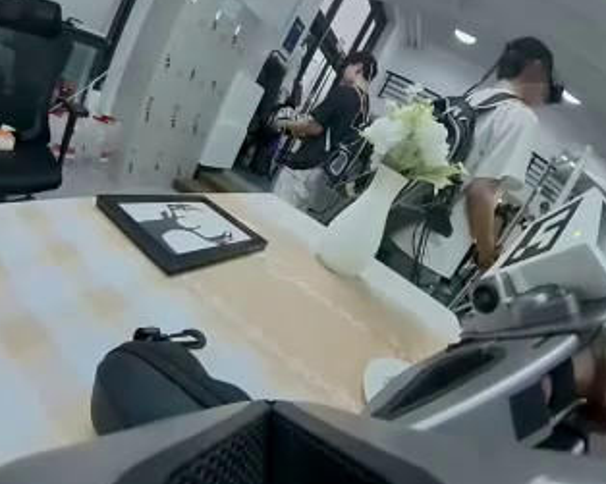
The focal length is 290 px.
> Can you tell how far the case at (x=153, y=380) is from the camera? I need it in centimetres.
Estimated at 11.1 cm.
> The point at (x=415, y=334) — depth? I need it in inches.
The camera is 18.3 in from the point at (x=415, y=334).
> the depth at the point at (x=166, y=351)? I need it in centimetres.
Approximately 12.4 cm.
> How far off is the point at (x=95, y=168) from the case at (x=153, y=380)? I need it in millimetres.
About 2655 mm, straight-line.
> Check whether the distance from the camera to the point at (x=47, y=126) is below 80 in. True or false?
true
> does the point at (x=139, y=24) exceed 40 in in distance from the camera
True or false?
true
